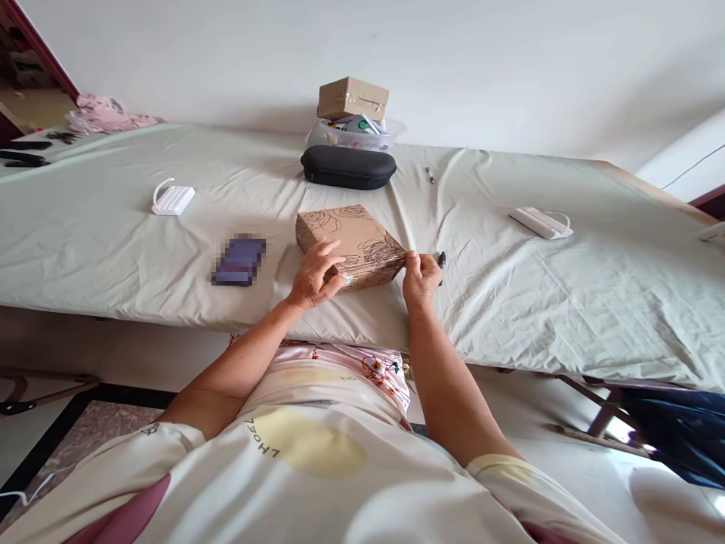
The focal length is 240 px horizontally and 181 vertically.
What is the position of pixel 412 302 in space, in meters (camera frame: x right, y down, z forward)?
(0.081, 0.070, 0.437)

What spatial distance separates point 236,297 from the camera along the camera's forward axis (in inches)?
16.14

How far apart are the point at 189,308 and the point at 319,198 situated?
540 millimetres

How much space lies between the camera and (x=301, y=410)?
0.24m

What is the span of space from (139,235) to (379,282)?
0.58m

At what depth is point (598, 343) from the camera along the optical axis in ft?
1.76

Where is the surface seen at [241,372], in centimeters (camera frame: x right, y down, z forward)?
(-16.3, 18.2, 29.5)

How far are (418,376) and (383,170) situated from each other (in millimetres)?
700

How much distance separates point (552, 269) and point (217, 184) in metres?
0.95

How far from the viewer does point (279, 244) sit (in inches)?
20.74

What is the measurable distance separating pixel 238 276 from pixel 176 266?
0.487 ft

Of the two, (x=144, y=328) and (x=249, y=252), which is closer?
(x=249, y=252)

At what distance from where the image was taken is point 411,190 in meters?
0.81

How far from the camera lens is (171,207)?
51.1 cm

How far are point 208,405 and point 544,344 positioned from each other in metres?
0.55

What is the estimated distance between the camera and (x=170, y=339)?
2.397 feet

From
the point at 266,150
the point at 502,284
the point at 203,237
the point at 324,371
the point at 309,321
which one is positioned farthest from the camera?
the point at 266,150

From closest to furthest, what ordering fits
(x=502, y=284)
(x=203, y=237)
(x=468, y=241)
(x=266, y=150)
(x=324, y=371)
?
1. (x=324, y=371)
2. (x=203, y=237)
3. (x=502, y=284)
4. (x=468, y=241)
5. (x=266, y=150)

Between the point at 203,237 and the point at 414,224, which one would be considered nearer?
the point at 203,237

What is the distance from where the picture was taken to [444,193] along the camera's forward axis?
0.84 meters

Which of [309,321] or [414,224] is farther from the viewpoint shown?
[414,224]

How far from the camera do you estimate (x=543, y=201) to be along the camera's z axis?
2.980 feet

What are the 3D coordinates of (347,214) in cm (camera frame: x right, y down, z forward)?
(-3.1, -14.5, 45.9)
